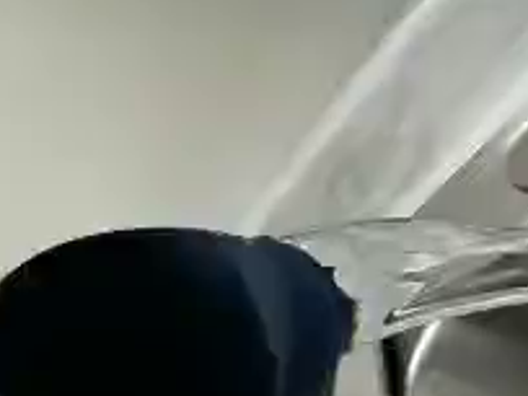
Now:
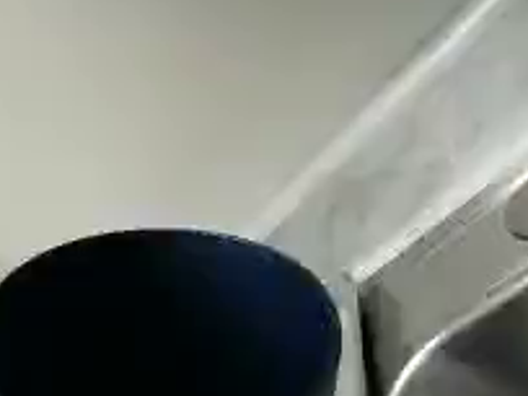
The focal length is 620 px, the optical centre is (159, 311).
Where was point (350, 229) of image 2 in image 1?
[353, 200]
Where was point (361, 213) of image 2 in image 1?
[361, 186]
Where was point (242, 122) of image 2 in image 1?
[229, 110]
